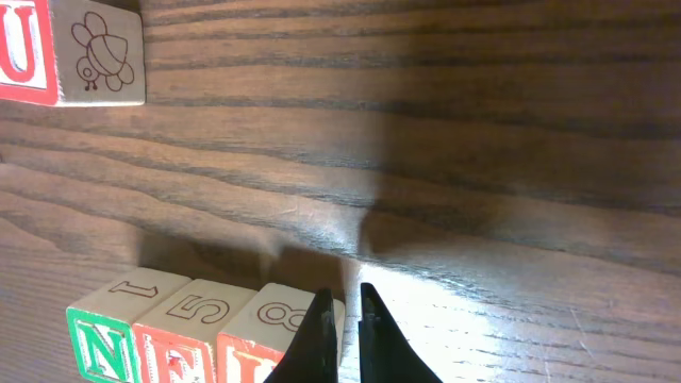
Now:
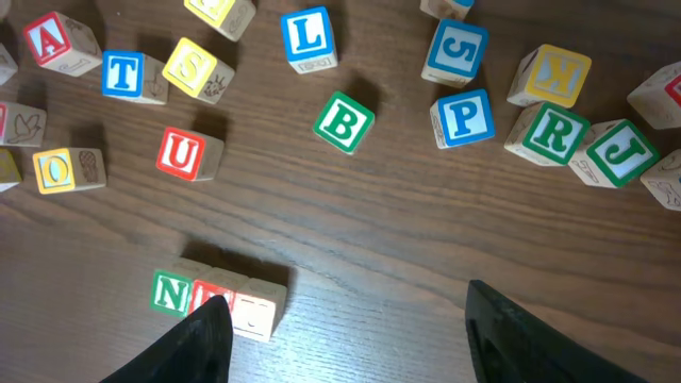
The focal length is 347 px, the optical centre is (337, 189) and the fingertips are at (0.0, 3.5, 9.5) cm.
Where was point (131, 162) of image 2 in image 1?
[14, 108]
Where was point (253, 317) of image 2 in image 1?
out of view
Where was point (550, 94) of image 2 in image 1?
out of view
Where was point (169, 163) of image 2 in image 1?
[6, 77]
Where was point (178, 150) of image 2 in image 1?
[7, 38]
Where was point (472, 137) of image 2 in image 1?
out of view
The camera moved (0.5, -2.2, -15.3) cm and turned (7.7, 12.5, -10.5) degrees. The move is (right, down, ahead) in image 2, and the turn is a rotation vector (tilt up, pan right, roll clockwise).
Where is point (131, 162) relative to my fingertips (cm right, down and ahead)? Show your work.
In image 1: (14, 108)
Lens distortion: small
Without the rotation = (14, 108) rotated by (-7.7, -12.5, 10.5) degrees = (-124, 63)
Disparity in x = -124 − 131 = -255 px
Pixels from centre = -124 − 337 = -461 px
Depth = (focal length × move right − pixels from centre × move ahead) ÷ disparity = (347 × 0.5 − (-461) × (-15.3)) ÷ (-255) = (173.5 − 7053.3) ÷ (-255) = -6879.8 ÷ (-255) = 27.0 cm
Right of the camera ≈ -16.2 cm
Down from the camera ≈ -2.2 cm
Offset = (right, down, depth) − fingertips = (-16.2, -2.2, 27.0) − (0.0, 3.5, 9.5) = (-16.2, -5.7, 17.5) cm
Would the fingertips close on that exact spot? no
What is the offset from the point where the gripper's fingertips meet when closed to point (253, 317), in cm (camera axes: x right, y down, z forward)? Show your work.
In image 1: out of view, so can't triangulate
Depth ≈ 23.6 cm
Right of the camera = (x − centre x) × depth ÷ focal length = (253 − 337) × 23.6 ÷ 347 = -5.7 cm
Down from the camera = (y − centre y) × depth ÷ focal length = (317 − 189) × 23.6 ÷ 347 = 8.7 cm
Offset = (right, down, depth) − fingertips = (-5.7, 8.7, 23.6) − (0.0, 3.5, 9.5) = (-5.7, 5.2, 14.1) cm
Would the fingertips close on that exact spot? no
